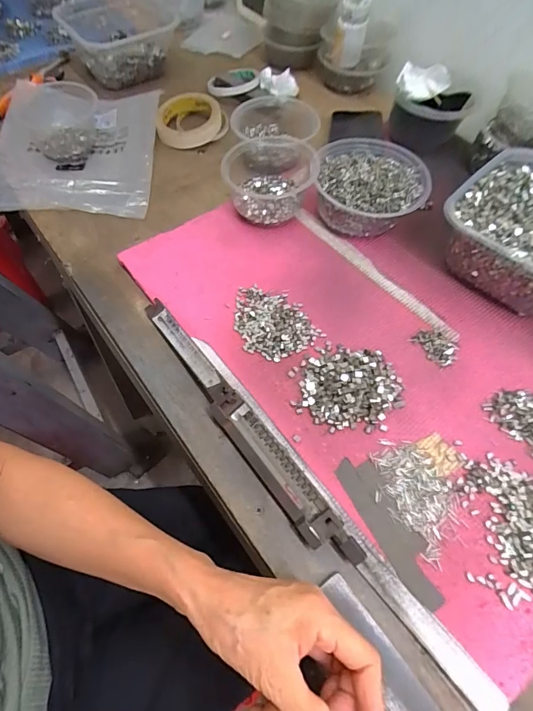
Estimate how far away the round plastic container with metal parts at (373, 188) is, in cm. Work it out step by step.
Opposite edges: (315, 188), (432, 188)
Actual size ~ 14.4 cm
Size in the image = 432 - 315 = 117 px
Focal length ~ 400 px
Depth = focal length * actual size / size in the image = 400 * 14.4 / 117 = 49.2 cm
